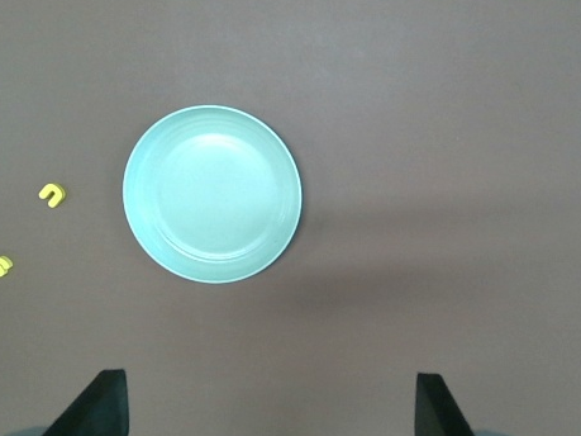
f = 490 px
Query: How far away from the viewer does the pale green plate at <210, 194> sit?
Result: ~564 mm
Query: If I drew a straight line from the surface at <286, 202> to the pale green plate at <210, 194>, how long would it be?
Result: ~89 mm
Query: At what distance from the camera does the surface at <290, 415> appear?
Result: ~612 mm
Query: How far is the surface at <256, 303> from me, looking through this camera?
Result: ~589 mm
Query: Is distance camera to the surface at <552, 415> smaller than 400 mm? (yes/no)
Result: no
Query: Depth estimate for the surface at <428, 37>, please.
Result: ~518 mm
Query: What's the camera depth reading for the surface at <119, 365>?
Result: ~620 mm
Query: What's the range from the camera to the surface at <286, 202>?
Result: ~548 mm
